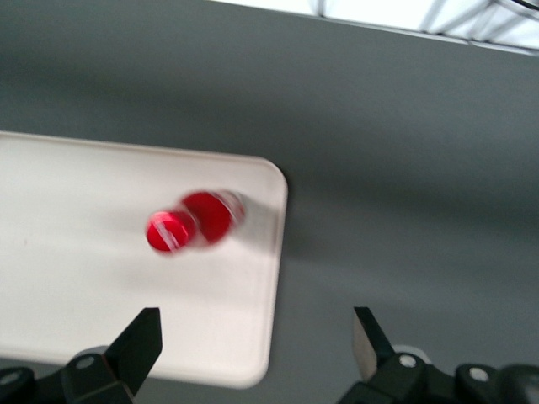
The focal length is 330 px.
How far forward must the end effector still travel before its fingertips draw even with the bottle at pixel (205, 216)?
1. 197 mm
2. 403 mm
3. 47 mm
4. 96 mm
4. 96 mm
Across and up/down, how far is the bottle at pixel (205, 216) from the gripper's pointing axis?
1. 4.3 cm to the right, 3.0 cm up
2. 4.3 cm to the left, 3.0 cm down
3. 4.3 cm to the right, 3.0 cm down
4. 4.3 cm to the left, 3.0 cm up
4. 4.3 cm to the left, 3.0 cm up
